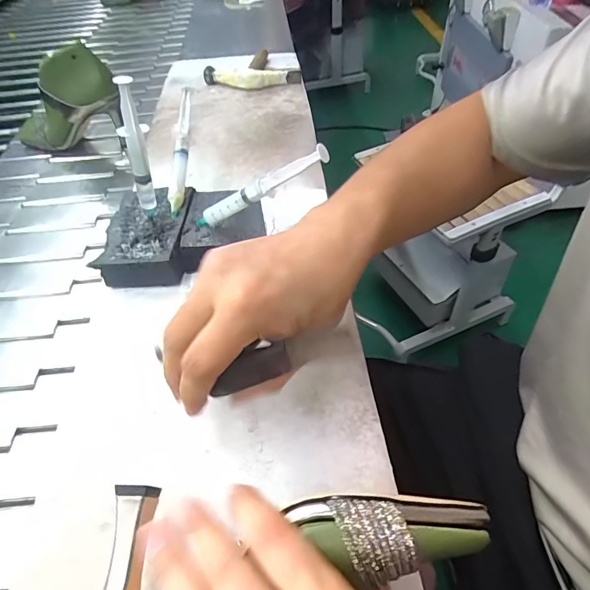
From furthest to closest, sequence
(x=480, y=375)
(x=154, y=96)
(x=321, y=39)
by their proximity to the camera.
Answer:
(x=321, y=39) > (x=154, y=96) > (x=480, y=375)

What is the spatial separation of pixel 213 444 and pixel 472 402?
1.077 feet

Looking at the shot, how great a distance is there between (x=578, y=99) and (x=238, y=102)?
55.1 cm

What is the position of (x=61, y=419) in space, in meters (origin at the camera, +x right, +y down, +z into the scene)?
(-0.222, 0.118, 0.400)

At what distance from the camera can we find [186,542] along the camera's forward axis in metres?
0.208

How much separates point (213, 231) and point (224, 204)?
0.043m

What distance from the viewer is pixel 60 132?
71.7 cm

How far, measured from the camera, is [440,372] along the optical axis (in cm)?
50.9

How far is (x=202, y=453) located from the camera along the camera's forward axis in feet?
1.025

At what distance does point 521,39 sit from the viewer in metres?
1.282

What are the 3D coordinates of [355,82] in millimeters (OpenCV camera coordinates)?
(342, -1197, 2376)

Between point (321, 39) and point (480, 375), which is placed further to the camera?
point (321, 39)

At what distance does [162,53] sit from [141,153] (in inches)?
33.81

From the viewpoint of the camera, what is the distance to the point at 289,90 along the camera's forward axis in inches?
28.83

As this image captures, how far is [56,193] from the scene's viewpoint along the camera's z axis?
26.37 inches

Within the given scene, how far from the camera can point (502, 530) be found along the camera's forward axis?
445 mm

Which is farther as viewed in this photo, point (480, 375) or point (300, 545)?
point (480, 375)

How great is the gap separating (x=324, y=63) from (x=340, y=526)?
99.34 inches

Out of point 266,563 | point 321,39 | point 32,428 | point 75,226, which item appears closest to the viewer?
point 266,563

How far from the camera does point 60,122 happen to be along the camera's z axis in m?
0.702

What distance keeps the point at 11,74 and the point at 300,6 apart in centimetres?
151.6

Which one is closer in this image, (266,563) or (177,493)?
(266,563)

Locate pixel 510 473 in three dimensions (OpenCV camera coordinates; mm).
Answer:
(239, 198, 467)
